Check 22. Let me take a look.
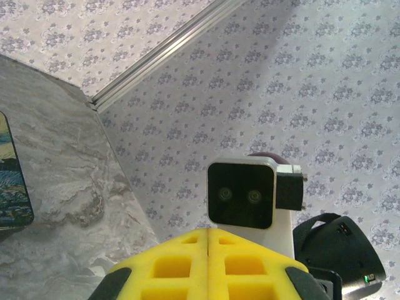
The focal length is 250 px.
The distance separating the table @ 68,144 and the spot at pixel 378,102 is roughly 0.767 meters.
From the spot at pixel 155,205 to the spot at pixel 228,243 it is 0.718 meters.
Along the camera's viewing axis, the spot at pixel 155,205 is 0.762 meters out.
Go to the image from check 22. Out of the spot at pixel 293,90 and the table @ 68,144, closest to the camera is the table @ 68,144.
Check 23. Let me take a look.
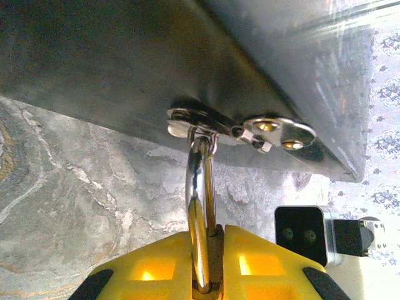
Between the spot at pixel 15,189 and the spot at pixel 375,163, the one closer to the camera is the spot at pixel 15,189.
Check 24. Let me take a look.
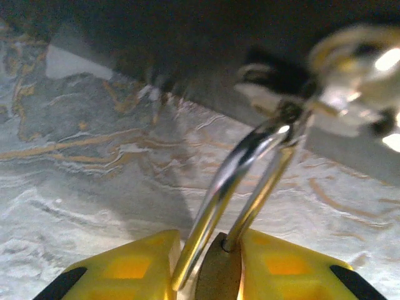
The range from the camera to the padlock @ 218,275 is 0.083 meters.
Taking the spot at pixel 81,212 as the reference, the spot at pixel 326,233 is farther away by 0.023 meters.
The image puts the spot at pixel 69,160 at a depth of 0.088 meters.
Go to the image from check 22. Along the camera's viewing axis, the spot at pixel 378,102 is 0.615 meters out.
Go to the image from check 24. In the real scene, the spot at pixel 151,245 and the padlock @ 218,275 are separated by 0.026 meters, point to point.
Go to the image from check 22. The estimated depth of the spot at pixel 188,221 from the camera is 0.728 meters.
